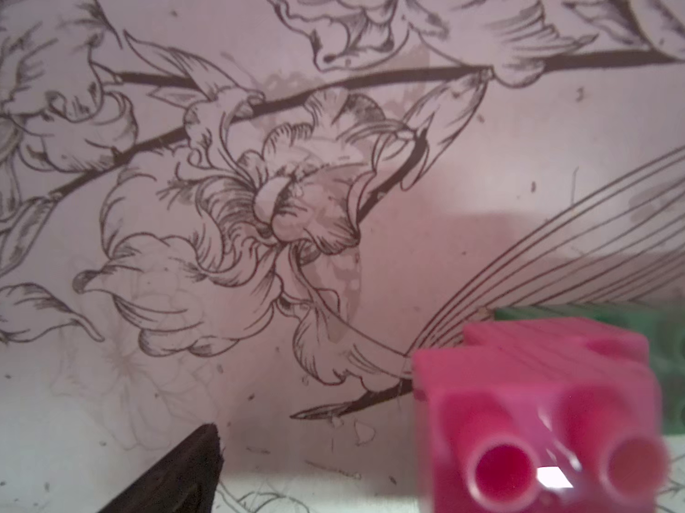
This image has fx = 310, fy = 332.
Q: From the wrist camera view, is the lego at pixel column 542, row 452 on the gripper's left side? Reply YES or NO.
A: NO
